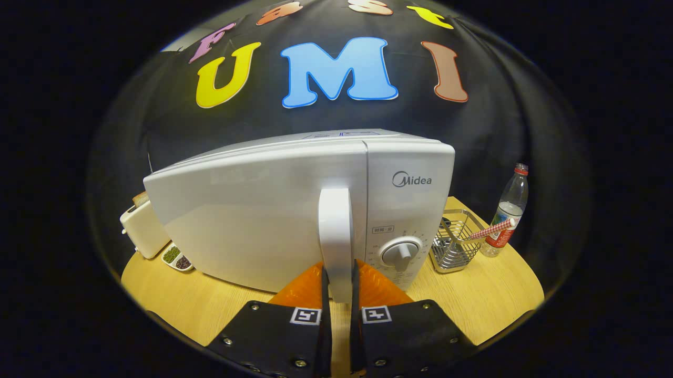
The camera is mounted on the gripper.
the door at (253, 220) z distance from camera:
12.5 cm.
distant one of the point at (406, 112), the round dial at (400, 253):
The point at (406, 112).
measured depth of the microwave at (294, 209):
11.8 cm.
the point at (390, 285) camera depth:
9.5 cm.
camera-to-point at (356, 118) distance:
44.0 cm.
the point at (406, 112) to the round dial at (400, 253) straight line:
45.2 cm.
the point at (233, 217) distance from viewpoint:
12.5 cm.
